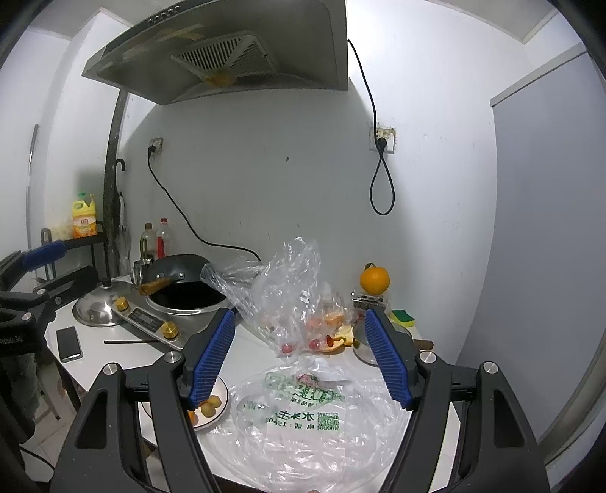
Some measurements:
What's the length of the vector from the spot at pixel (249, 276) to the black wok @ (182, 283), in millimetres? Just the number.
214
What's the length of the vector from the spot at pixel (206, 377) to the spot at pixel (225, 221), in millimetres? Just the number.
867
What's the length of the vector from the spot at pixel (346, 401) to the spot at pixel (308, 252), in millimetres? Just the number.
365
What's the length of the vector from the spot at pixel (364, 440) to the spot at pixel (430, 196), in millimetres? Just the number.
763
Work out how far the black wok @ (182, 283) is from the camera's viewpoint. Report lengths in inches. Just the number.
25.4
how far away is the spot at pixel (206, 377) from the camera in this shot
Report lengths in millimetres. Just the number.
70
